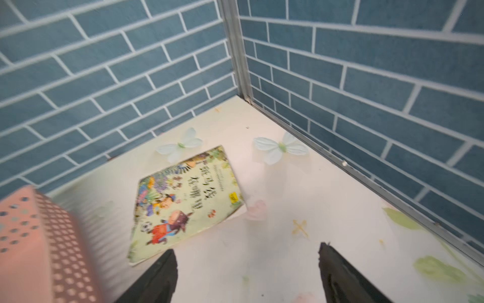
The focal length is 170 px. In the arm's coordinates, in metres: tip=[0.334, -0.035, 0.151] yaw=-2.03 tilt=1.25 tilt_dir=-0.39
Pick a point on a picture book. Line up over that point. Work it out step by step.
Picture book: at (189, 196)
Where the gripper would land: (272, 298)
Error right in the picture ~ -0.135 m
Error up in the picture ~ 0.140 m
Picture right, in the arm's axes = (cos(yaw), sin(yaw)) = (cos(-2.03), sin(-2.03)) = (-0.443, -0.896)
Picture up, in the arm's axes = (-sin(yaw), cos(yaw)) = (0.896, -0.443)
Move = error right * picture right + error up * picture up = -0.135 * (-0.443, -0.896) + 0.140 * (0.896, -0.443) = (0.185, 0.059) m
Target = tip + move = (0.334, -0.035) + (0.185, 0.059) = (0.519, 0.024) m
Length of the move = sqrt(0.185**2 + 0.059**2) = 0.194 m
Lined up before moving (within 0.02 m)? 0.194 >= 0.02, so no
